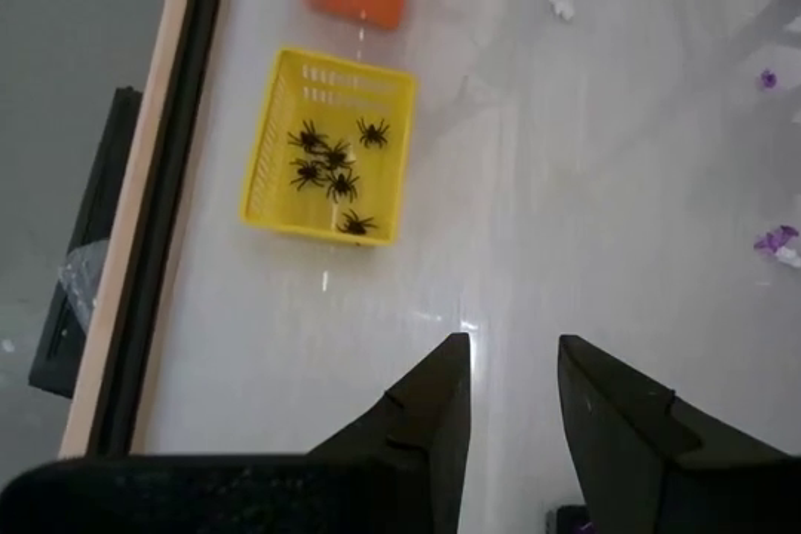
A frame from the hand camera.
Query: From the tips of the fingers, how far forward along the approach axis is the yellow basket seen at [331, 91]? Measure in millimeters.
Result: 352 mm.
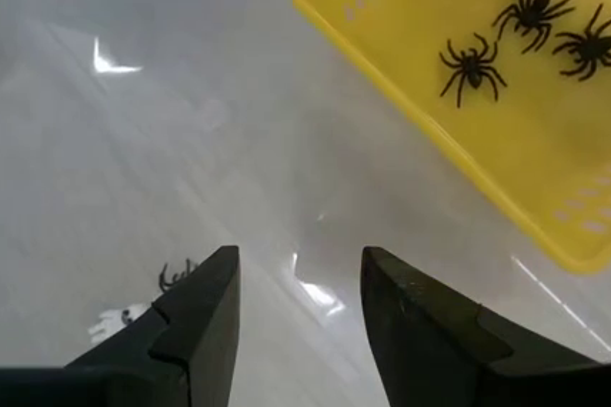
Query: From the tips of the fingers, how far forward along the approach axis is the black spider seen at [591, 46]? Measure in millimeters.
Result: 113 mm.
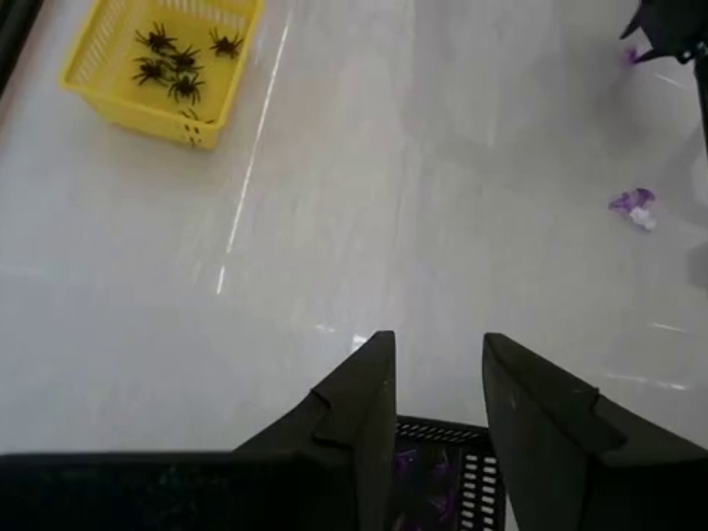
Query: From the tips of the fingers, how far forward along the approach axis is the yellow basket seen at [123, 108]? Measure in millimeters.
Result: 269 mm.
